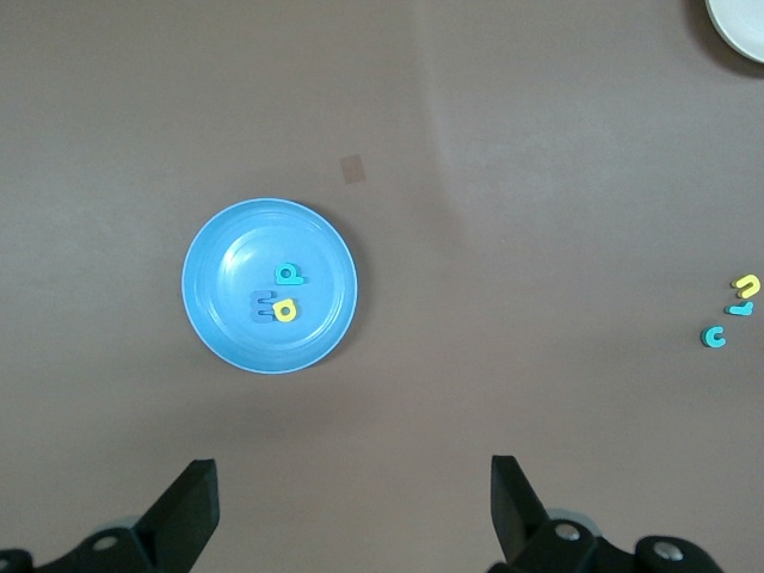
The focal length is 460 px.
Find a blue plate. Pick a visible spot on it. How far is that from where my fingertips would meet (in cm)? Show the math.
Where the fingertips would meet: pixel (356, 466), depth ~ 16.4 cm
Blue plate: pixel (227, 297), depth ~ 53.8 cm
Ahead = object depth - fingertip depth = 53.8 - 16.4 = 37.4 cm
Right of the fingertips ~ -17.4 cm
Down from the fingertips ~ -5.5 cm
Distance = sqrt(ahead**2 + right**2 + down**2) = sqrt(37.4**2 + (-17.4)**2 + (-5.5)**2) = 41.6 cm
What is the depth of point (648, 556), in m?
0.10
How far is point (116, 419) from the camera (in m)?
0.56
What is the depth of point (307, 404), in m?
0.56
